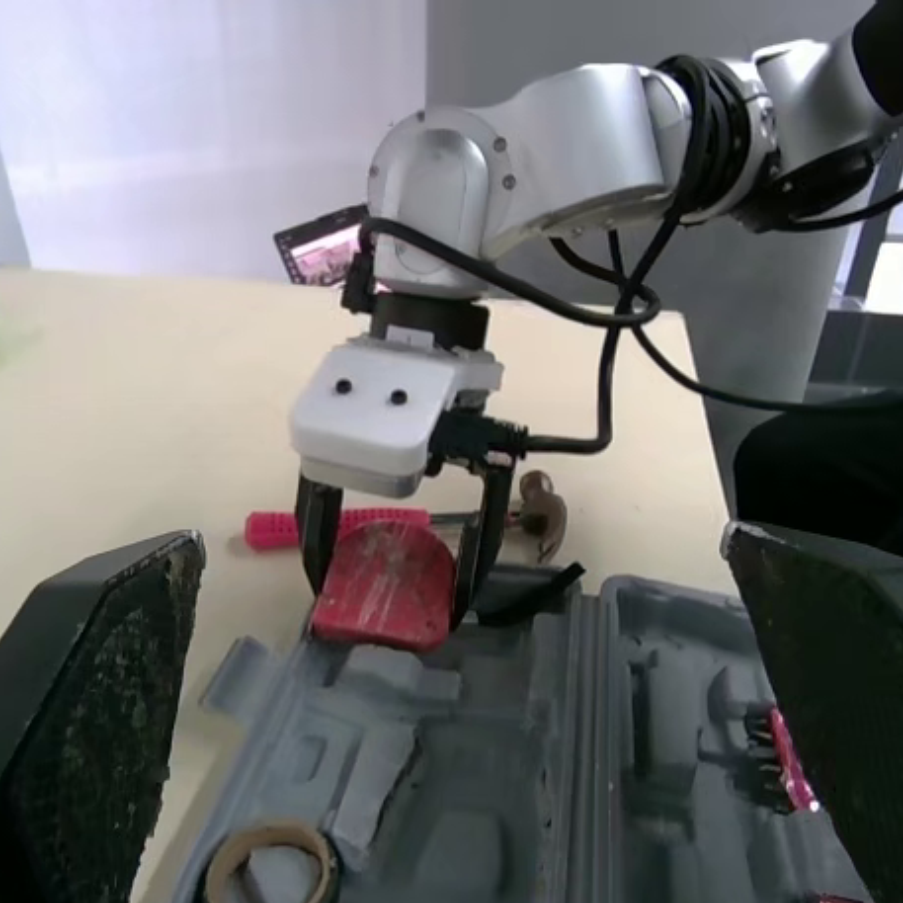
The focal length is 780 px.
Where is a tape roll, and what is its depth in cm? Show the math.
Pixel: (295, 834)
Opposite edges: (204, 882), (338, 882)
Span in the image = 338 − 204 = 134 px
Physical span ≈ 4.1 cm
Distance = focal length × physical span ÷ span in the image = 780 × 4.1 ÷ 134 = 23.9 cm
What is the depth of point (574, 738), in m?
0.28
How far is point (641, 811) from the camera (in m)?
0.26
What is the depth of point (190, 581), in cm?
10.0
